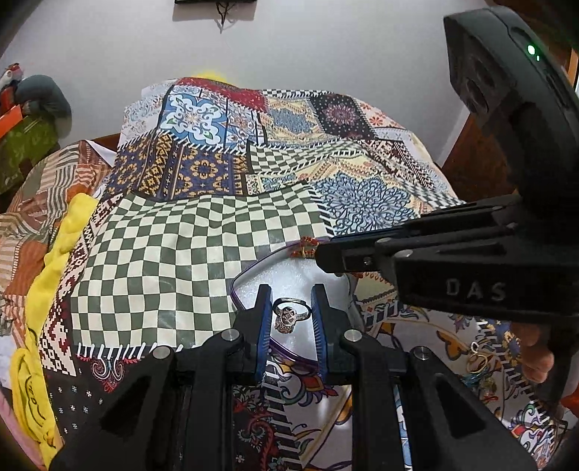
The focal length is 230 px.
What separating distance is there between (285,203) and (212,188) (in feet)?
0.360

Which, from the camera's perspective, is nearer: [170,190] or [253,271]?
[253,271]

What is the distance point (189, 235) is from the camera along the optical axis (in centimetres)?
20.1

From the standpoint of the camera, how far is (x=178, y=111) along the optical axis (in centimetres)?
32.4

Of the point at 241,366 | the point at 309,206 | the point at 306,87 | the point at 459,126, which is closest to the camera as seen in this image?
the point at 241,366

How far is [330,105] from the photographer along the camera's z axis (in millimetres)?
600

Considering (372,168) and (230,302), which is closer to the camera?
(230,302)

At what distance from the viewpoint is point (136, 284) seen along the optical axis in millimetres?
154

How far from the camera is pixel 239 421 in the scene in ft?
0.373

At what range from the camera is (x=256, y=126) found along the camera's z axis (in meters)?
0.430

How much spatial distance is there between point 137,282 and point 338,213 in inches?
8.08

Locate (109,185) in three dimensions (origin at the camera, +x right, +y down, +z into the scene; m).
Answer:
(-0.289, -0.078, 0.276)

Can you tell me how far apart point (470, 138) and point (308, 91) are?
67.67 inches

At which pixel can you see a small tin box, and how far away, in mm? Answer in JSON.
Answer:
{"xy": [251, 283], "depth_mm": 164}

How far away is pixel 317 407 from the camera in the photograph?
127 millimetres

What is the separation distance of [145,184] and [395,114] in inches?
66.55

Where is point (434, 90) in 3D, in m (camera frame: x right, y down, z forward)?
(1.102, -1.101, 1.220)

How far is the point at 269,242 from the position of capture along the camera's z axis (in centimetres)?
21.4
